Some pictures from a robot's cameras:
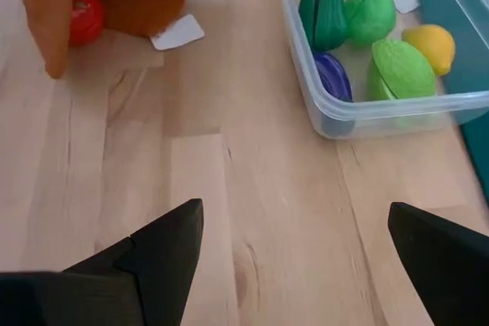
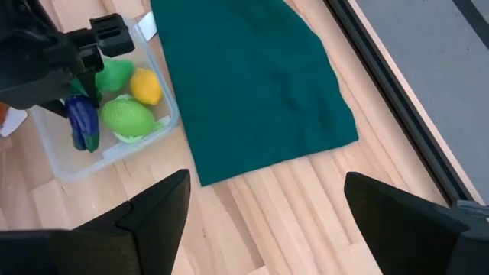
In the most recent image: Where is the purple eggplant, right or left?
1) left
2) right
1) left
